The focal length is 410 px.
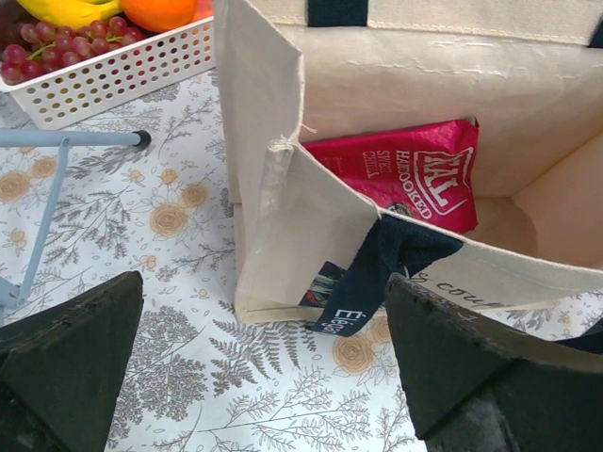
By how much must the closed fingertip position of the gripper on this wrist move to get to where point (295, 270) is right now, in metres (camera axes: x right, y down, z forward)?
(0.010, 0.011, 0.135)

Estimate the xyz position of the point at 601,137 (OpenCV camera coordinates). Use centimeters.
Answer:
(24.6, -7.2, 35.3)

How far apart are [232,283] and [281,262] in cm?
15.3

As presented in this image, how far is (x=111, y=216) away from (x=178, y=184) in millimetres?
81

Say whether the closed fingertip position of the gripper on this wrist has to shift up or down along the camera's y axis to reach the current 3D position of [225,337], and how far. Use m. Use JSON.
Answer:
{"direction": "down", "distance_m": 0.088}

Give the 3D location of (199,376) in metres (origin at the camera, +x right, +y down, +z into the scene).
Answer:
(-0.095, 0.140, 0.368)

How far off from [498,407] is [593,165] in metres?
0.362

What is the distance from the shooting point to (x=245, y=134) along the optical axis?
28.9cm

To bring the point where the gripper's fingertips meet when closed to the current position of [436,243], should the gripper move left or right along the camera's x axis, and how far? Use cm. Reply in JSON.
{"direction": "right", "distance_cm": 7.3}

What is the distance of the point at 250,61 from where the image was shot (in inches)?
9.80

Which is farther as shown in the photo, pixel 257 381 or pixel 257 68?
pixel 257 381

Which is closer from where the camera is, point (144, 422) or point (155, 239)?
point (144, 422)

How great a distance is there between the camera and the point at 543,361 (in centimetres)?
7.1

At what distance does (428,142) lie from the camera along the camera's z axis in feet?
1.159

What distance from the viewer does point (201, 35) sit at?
1.571 ft

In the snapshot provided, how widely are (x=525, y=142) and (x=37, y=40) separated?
1.626 feet

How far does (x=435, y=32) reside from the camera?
272mm

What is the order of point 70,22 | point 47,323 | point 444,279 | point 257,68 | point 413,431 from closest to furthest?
1. point 47,323
2. point 444,279
3. point 257,68
4. point 413,431
5. point 70,22

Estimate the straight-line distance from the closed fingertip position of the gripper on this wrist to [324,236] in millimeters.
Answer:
91

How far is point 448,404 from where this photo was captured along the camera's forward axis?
9.8cm

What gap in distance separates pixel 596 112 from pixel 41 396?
398 millimetres

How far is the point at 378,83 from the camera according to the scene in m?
0.299

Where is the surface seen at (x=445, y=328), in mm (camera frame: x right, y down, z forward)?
(35, 25, 101)

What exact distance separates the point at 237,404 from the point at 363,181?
0.828ft

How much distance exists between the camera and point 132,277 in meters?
0.134

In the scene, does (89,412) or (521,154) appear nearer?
(89,412)

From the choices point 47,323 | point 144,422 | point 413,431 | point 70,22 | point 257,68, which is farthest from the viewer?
point 70,22
